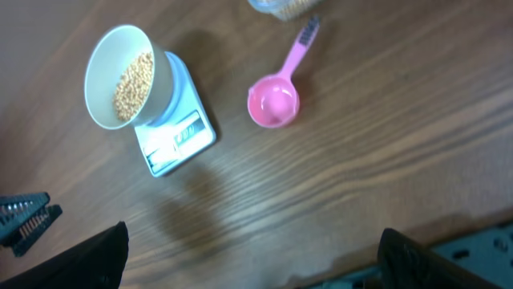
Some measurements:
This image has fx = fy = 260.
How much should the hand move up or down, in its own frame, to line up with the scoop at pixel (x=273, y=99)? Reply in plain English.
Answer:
In the tool frame, the vertical correction needed to align with the scoop at pixel (x=273, y=99) is 2.6 cm down.
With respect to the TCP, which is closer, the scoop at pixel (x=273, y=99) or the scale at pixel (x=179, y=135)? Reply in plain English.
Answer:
It's the scoop that's closer.
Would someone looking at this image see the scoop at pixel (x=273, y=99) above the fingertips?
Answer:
Yes.
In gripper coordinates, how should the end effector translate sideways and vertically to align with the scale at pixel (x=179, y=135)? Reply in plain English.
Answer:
It's 13.3 cm left and 10.3 cm down in the gripper's frame.
